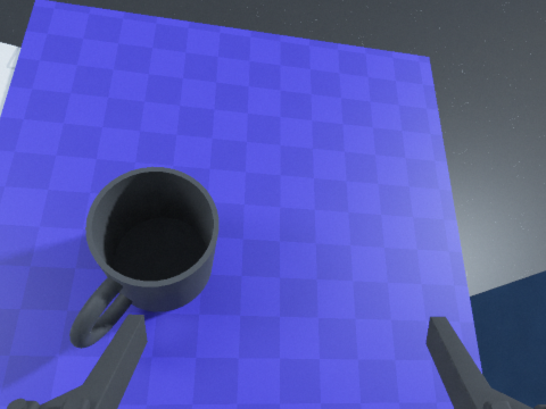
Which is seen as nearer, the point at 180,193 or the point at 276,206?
the point at 180,193

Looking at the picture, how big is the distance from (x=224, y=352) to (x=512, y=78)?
1.556 metres

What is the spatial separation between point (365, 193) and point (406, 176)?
43 mm

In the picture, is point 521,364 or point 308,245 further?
point 521,364

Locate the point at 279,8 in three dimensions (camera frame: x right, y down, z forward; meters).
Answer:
(0.021, -0.634, 1.414)

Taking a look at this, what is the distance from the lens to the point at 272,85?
0.382 m

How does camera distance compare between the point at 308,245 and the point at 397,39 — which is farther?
the point at 397,39

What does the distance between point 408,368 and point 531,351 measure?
16.93 inches

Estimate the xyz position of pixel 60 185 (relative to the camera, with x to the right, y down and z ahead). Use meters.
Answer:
(-0.150, -0.013, 0.315)

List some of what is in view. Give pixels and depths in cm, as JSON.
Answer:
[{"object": "mug", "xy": [147, 245], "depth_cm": 30.5}]

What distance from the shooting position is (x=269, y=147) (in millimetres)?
357

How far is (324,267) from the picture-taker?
32.5 cm

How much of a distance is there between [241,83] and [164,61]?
67 mm

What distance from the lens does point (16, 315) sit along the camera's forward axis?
0.278 metres

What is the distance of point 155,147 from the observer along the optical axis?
0.340 m

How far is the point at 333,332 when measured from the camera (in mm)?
308

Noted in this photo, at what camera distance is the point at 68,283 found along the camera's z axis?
0.954ft

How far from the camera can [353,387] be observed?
29.5cm
